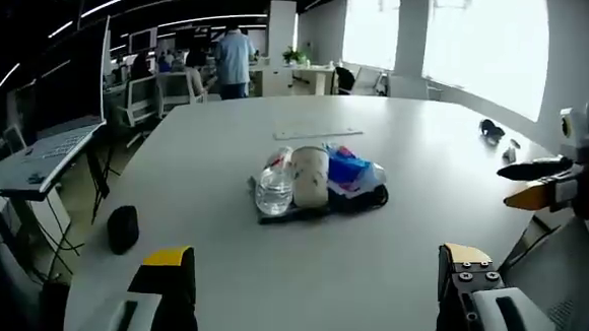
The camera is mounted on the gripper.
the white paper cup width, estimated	5.2 cm.
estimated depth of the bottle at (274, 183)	34.2 cm.
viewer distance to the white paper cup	33.6 cm.
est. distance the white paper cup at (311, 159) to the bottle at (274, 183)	7.0 cm.
